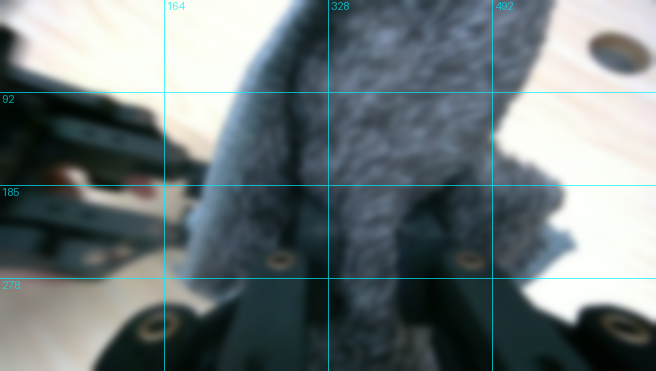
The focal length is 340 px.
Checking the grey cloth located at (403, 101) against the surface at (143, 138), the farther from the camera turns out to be the surface at (143, 138).
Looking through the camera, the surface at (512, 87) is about 7.3 centimeters away.
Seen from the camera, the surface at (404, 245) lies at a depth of 7.6 centimeters.
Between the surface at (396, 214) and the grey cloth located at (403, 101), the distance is 2.6 centimeters.
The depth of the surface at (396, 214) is 7.7 centimeters.
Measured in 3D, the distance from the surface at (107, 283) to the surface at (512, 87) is 25.0 centimeters.
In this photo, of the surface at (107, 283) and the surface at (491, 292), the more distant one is the surface at (107, 283).
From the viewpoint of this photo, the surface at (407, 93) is 7.5 centimeters away.
